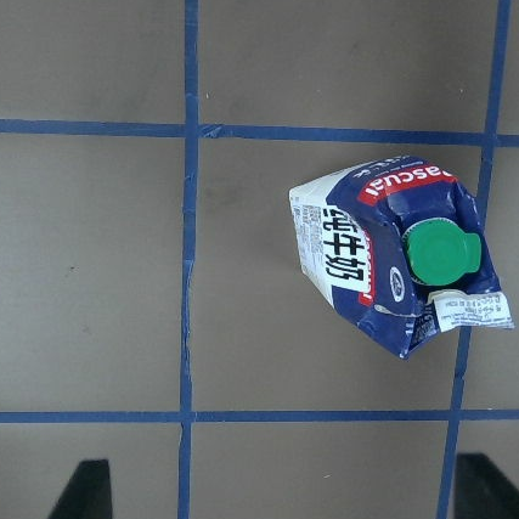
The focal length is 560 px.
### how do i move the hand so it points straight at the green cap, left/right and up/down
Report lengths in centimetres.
right: 8.3cm, then up: 5.3cm

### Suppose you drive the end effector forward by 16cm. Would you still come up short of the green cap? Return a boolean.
false

